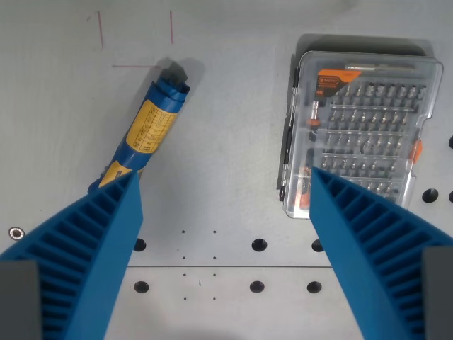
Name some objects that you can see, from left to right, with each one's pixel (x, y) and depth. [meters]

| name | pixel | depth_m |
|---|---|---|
| metal nut | [16, 233] | 0.490 |
| blue yellow cylinder | [159, 109] | 0.393 |
| clear screwdriver bit case | [359, 118] | 0.422 |

